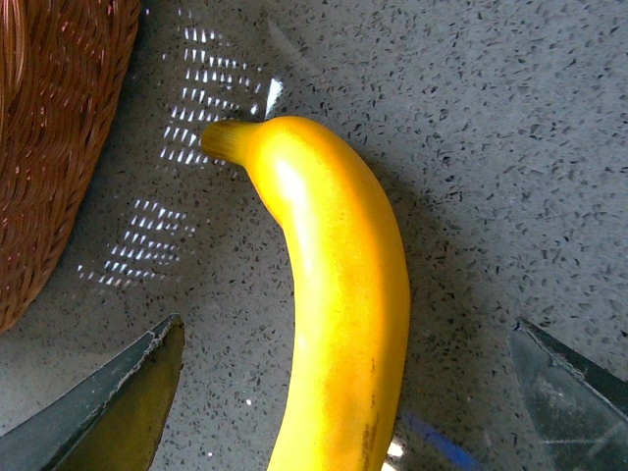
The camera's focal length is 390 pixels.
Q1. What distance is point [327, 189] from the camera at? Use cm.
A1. 12.1 centimeters

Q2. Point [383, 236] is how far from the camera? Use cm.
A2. 11.9 centimeters

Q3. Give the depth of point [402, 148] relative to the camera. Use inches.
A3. 5.7 inches

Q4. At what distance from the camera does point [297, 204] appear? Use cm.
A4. 12.4 centimeters

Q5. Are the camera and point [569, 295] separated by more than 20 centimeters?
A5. Nope

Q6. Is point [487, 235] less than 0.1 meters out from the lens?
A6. Nope

